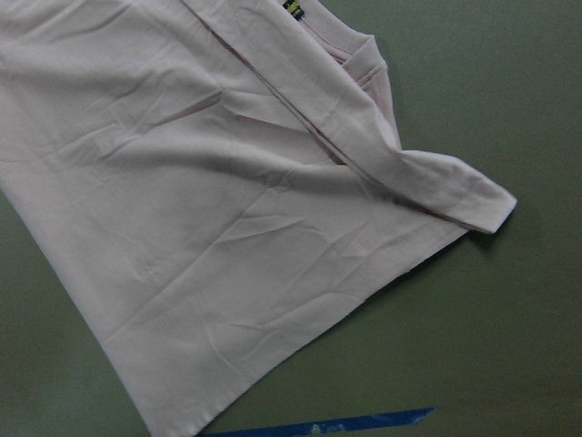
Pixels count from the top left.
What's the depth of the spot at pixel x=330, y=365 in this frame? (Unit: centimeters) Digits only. 31.4
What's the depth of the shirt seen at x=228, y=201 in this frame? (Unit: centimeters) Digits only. 33.2
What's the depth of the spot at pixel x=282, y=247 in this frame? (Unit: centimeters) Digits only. 32.0
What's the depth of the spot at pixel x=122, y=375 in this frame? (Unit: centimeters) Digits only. 37.2
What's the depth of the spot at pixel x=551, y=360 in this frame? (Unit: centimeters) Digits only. 26.7
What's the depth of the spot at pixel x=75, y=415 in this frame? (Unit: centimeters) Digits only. 39.3
